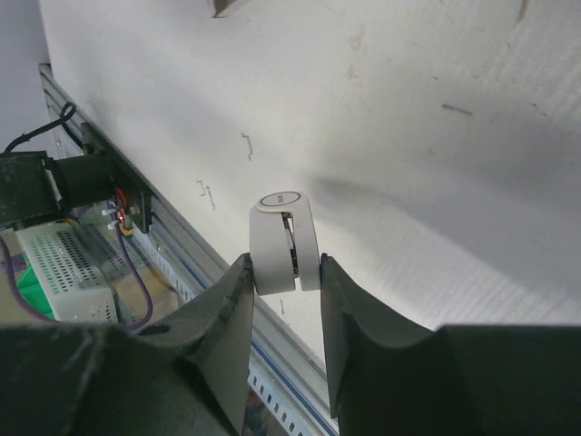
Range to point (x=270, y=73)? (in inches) About 8.2 in from the camera.
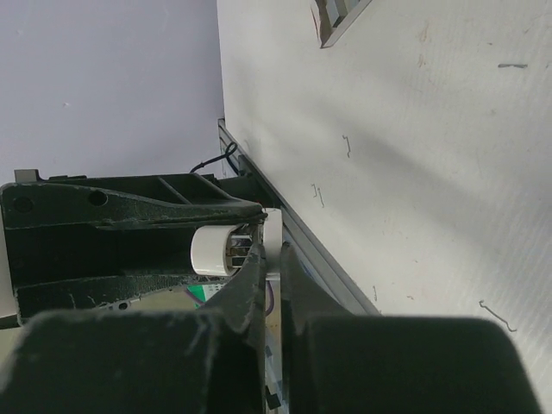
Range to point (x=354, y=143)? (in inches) About 10.4 in from the camera.
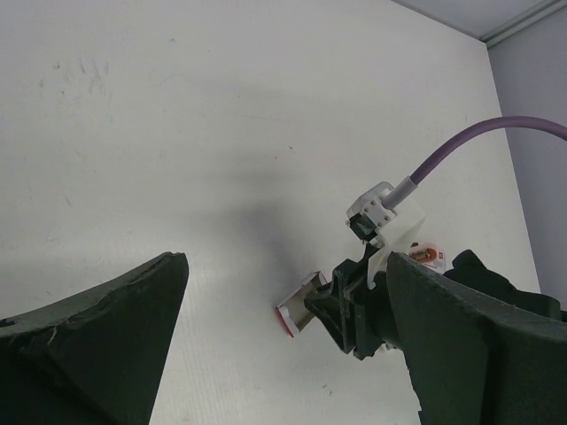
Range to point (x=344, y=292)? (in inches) About 11.4 in from the camera.
